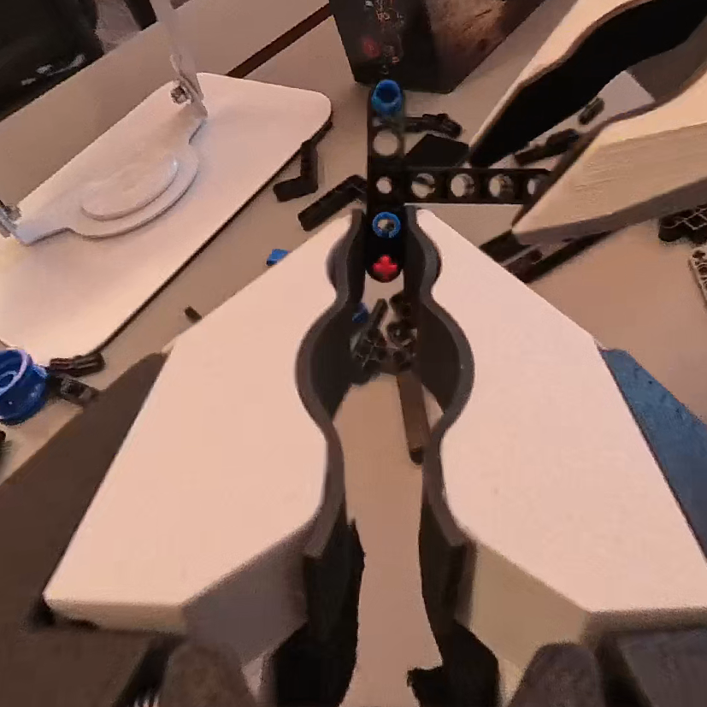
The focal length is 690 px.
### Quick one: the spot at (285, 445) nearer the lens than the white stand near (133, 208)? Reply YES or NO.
YES

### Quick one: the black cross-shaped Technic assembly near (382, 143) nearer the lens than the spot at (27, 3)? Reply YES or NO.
YES

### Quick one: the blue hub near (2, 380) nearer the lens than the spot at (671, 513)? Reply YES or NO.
NO

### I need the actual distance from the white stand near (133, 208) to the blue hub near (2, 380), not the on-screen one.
11.9 centimeters

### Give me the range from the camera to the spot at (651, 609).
6.5 centimeters

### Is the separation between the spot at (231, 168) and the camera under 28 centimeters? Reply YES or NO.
NO

